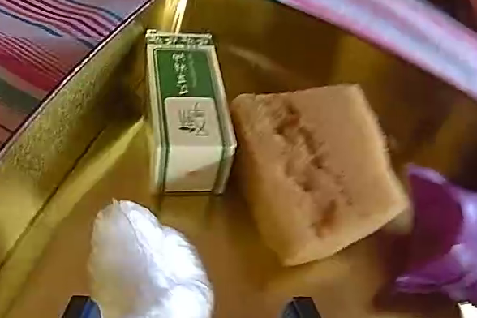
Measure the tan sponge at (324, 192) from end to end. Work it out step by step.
Real size ≈ 6.8 cm
Edge pixels: (285, 92), (346, 248)
Size in the image = √((346 − 285)² + (248 − 92)²) = 168 px
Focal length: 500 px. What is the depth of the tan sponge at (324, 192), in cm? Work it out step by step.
Distance from the camera = focal length × real size / size in the image = 500 × 6.8 / 168 = 20.2 cm
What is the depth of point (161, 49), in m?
0.216
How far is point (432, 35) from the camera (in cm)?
36.5
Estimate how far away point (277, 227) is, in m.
0.181
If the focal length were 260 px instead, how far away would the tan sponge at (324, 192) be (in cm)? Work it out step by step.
Distance from the camera = focal length × real size / size in the image = 260 × 6.8 / 168 = 10.5 cm
